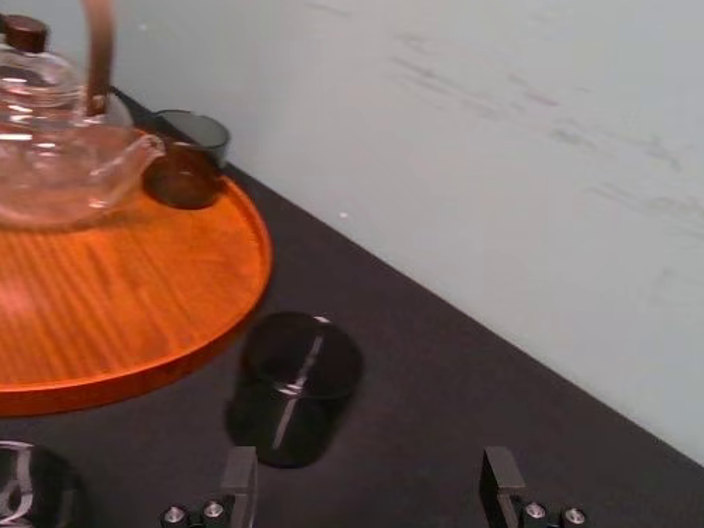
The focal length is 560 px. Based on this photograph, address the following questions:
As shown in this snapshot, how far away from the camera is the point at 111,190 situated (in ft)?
1.261

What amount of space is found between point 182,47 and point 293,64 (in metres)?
0.147

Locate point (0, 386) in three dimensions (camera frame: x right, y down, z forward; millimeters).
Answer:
(-167, 58, 258)

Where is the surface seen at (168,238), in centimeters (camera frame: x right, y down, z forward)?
(-14.1, -1.9, 42.8)

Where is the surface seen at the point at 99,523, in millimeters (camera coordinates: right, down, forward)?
(-113, 116, 239)

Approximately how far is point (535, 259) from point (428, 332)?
10.5 cm

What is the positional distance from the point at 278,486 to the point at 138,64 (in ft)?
1.722

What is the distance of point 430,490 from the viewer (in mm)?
315

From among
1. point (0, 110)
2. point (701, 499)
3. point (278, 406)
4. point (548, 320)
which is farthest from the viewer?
point (548, 320)

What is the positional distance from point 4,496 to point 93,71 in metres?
0.252

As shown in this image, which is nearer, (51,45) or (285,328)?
(285,328)

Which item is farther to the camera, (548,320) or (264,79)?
(264,79)

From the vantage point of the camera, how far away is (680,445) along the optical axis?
16.80 inches

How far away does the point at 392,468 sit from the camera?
0.320 m

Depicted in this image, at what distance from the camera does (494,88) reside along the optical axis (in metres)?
0.429

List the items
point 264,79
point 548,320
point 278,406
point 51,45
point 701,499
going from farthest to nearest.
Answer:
point 51,45
point 264,79
point 548,320
point 701,499
point 278,406

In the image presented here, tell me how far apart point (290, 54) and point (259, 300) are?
0.253m

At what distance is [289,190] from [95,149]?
0.720 feet

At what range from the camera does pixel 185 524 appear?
14.3 centimetres

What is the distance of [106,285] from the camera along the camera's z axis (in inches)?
14.30

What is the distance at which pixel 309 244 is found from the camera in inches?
19.73

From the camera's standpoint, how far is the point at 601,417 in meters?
0.423

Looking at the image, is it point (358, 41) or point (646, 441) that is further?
point (358, 41)
